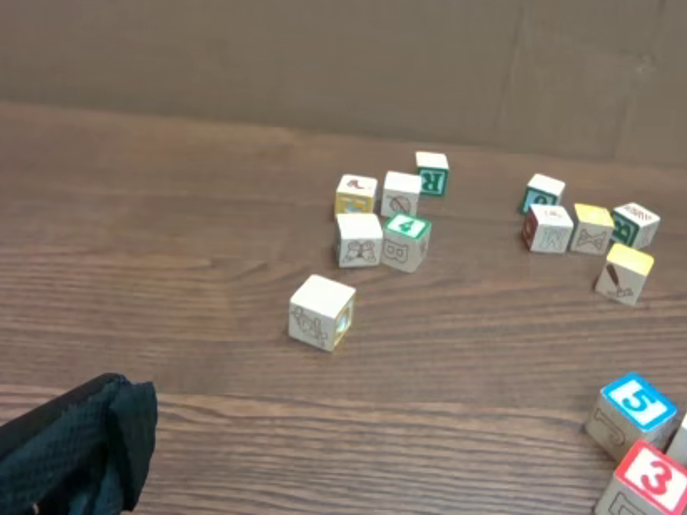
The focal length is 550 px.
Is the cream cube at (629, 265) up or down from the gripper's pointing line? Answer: down
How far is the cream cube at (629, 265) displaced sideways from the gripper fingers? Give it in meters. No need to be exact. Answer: right by 0.17 m
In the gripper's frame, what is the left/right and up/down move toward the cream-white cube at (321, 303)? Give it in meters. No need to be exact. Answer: left by 0.05 m; down by 0.11 m
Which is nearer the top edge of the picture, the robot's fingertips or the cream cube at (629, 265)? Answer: the cream cube at (629, 265)
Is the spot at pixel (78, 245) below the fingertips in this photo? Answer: no
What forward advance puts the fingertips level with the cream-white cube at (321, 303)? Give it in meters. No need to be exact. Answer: 0.19 m
